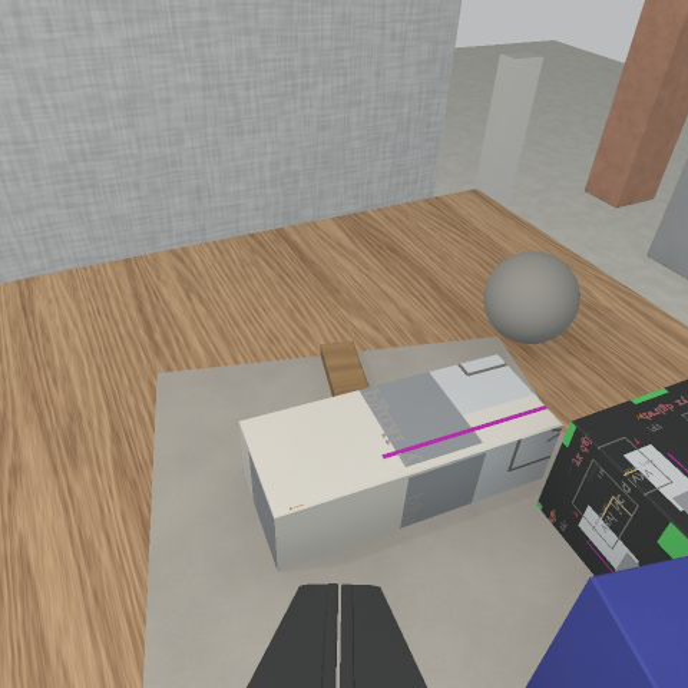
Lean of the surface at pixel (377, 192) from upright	0°
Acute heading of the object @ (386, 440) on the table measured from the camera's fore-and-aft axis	66°
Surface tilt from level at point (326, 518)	90°
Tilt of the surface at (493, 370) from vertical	90°
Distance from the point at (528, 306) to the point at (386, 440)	13.6 cm
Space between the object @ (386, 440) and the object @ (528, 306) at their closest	4.8 cm
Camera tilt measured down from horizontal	39°
